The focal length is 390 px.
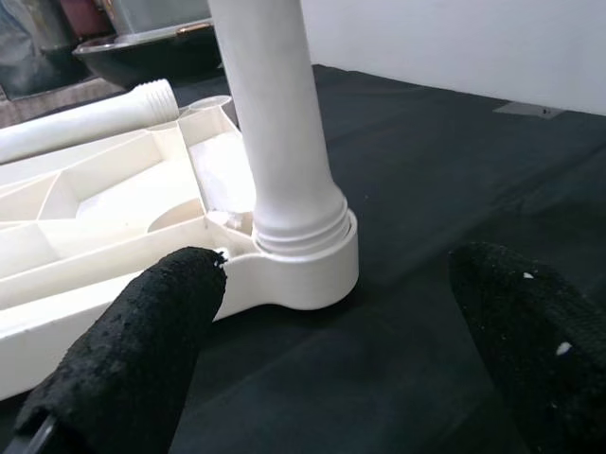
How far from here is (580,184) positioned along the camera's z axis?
0.909 ft

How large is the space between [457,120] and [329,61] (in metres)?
0.335

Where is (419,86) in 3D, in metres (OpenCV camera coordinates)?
(0.155, -0.194, 0.531)

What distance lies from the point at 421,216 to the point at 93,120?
33.5 cm

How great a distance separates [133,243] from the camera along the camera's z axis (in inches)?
8.16

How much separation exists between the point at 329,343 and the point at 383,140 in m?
0.257

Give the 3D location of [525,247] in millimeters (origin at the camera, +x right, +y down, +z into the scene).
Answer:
(131, 12, 232)

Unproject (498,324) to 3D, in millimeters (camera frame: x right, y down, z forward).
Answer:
(39, 20, 80)

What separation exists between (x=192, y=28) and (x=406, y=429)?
0.755m

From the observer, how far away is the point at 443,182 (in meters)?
0.307

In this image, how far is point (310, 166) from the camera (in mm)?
171

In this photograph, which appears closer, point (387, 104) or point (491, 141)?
point (491, 141)

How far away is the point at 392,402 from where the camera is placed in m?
0.164

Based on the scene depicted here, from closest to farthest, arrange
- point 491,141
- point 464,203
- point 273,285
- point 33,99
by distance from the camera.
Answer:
point 273,285 → point 464,203 → point 491,141 → point 33,99

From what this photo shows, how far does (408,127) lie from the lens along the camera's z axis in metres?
0.415

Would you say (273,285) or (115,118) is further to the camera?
(115,118)

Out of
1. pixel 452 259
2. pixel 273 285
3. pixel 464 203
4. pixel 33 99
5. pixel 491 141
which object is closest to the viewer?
pixel 452 259

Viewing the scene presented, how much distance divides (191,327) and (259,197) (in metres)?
0.109

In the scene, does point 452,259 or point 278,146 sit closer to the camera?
point 452,259

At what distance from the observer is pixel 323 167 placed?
17.8cm

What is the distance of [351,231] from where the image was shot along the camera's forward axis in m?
0.198

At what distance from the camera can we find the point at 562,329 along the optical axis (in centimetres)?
6.1
